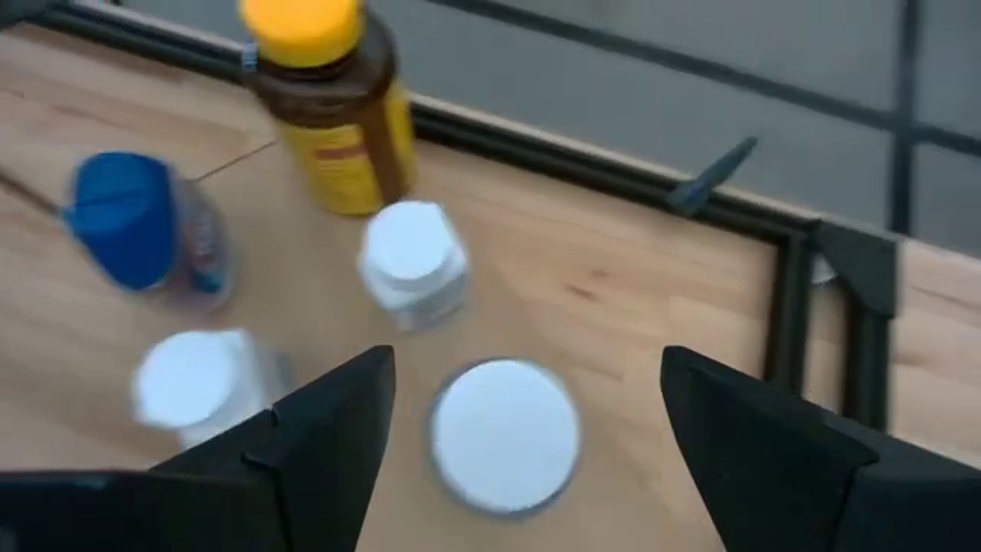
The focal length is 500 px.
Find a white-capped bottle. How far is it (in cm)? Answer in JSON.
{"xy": [414, 267], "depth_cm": 22.1}
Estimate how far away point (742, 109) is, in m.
1.574
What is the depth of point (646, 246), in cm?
37.2
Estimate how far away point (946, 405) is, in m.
0.342
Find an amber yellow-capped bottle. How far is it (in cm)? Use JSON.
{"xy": [322, 68], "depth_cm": 21.4}
